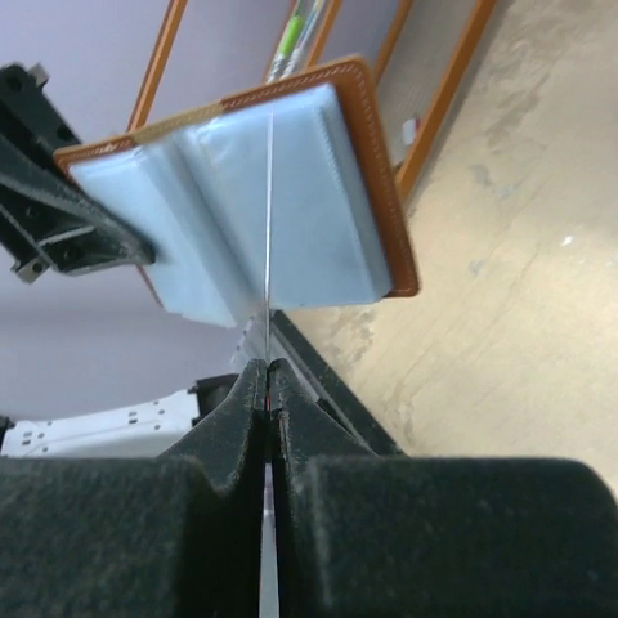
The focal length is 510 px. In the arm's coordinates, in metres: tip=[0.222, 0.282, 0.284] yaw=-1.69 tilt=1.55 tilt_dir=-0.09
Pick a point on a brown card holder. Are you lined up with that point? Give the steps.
Brown card holder: pixel (348, 74)
Spot straight below the gripper: right of the image
Gap right in the image ≈ 0.048 m (measured parallel to the ground, though from here the point appears left of the landing spot)
Gap up in the image ≈ 0.093 m
Image right, in the arm's axes = (cos(yaw), sin(yaw)) = (cos(-1.69), sin(-1.69)) = (-0.119, -0.993)
Image up, in the arm's axes = (-sin(yaw), cos(yaw)) = (0.993, -0.119)
Move = gap right × image right + gap up × image up = 0.048 × (-0.119, -0.993) + 0.093 × (0.993, -0.119) = (0.087, -0.059) m
Target = tip + move = (0.222, 0.282) + (0.087, -0.059) = (0.309, 0.223) m
Length of the move = √(0.087² + (-0.059)²) = 0.105 m
Lined up (within 0.02 m)? 0.105 ≥ 0.02, so no
